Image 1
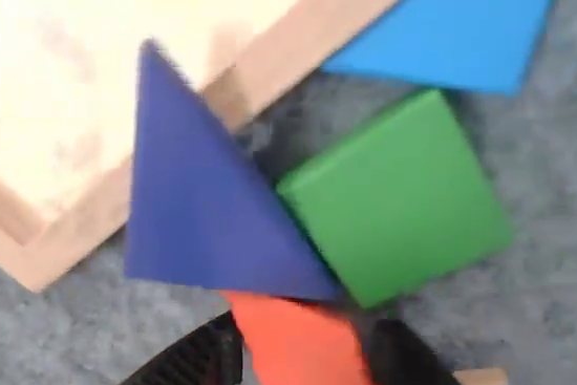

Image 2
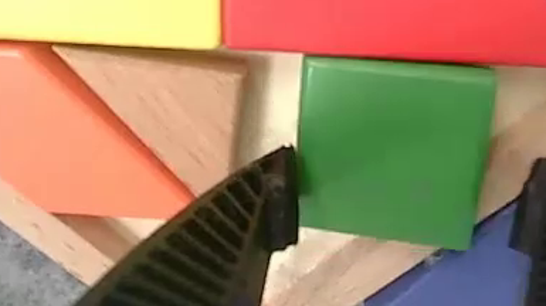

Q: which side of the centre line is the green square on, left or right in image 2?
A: right
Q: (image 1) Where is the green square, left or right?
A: right
